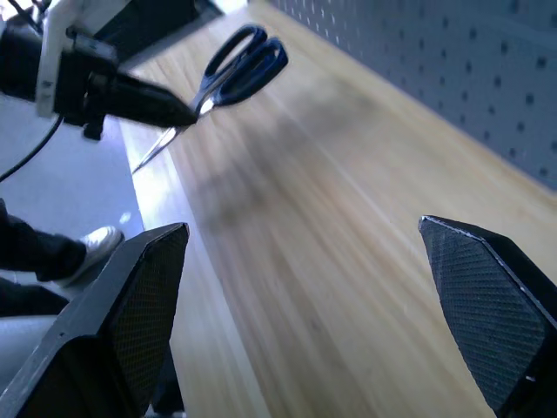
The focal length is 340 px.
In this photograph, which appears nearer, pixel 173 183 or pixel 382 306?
pixel 382 306

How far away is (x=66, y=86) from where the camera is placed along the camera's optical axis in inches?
10.05

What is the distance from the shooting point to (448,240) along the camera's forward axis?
0.089m

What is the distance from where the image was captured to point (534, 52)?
0.621ft

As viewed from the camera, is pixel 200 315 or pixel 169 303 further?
pixel 200 315

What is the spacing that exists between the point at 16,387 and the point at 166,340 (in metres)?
0.035

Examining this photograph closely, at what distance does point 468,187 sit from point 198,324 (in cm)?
22.5

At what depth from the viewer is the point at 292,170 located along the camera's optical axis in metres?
0.317

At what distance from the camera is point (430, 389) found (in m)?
0.188

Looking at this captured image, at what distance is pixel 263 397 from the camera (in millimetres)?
218

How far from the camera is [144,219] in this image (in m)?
0.350

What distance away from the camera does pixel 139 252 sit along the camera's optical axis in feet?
0.248

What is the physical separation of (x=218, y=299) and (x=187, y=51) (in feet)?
1.393

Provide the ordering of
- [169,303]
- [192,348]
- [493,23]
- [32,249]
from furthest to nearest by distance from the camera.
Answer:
[32,249]
[192,348]
[493,23]
[169,303]

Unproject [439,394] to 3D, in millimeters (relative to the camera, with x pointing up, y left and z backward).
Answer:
(-101, -90, -185)

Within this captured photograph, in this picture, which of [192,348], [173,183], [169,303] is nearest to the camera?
[169,303]

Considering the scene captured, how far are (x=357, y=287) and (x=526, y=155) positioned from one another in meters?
0.145

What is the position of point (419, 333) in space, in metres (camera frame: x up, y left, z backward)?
(-0.076, -0.088, -0.207)

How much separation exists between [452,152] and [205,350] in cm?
24.2

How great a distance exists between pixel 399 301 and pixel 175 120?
242 mm

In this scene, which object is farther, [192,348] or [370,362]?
[192,348]

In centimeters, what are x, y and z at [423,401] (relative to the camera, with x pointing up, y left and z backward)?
(-10.6, -8.2, -18.6)

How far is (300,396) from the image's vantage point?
21.1cm
